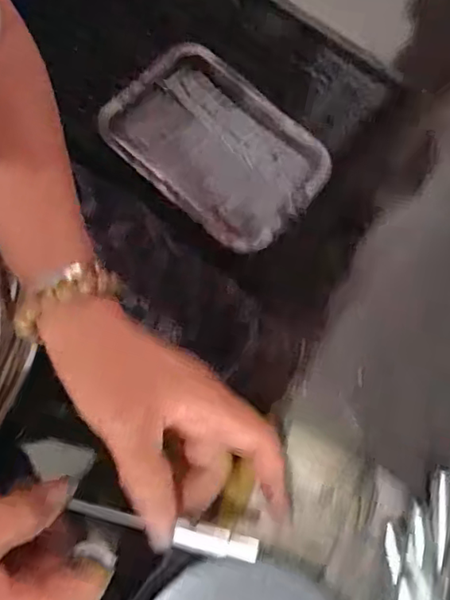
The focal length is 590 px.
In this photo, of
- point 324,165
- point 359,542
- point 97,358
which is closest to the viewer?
point 97,358

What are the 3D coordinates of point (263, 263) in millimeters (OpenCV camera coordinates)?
(44, -46, 707)

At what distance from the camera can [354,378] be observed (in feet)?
1.22

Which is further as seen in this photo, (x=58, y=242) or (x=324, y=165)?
(x=324, y=165)

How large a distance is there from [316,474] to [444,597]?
83 mm

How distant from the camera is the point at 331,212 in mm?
719

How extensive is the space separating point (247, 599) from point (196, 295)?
0.867ft

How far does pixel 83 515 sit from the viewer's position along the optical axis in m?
0.33

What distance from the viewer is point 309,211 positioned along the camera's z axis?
0.73 m

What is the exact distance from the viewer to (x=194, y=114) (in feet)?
2.43

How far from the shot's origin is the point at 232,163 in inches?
28.80

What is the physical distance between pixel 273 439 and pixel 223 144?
48.9cm

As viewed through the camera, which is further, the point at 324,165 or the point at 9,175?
the point at 324,165

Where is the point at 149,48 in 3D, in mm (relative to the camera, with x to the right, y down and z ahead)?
(-107, -360, 795)

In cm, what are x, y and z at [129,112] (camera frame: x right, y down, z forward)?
(-12.5, -24.4, 72.9)

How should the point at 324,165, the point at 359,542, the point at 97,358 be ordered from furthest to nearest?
the point at 324,165 > the point at 359,542 > the point at 97,358

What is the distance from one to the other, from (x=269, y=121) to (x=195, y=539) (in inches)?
21.61

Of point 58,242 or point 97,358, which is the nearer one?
point 97,358

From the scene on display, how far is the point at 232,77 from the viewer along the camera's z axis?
740 millimetres

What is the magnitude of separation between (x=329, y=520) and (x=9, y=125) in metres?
0.29

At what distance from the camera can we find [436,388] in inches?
15.06

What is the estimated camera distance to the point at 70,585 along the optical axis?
0.30 metres

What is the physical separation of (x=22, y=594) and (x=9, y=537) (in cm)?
2.5
